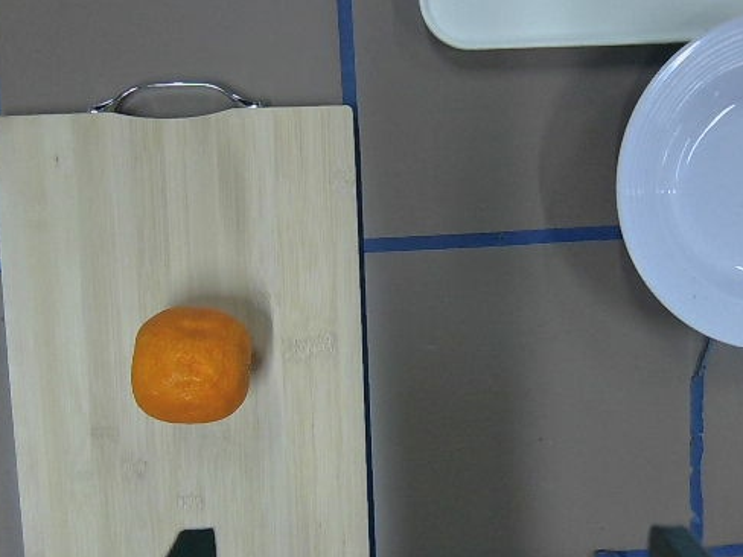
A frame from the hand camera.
<question>Which image half, right or left, should the arm drop a lid in so it shares a side with the orange near 192,352?</question>
<answer>Left.</answer>
<question>Moving sideways at a steady speed, the white round plate near 737,177 would exit the picture quickest by heading which way, left or right?</question>
<answer>Right.</answer>
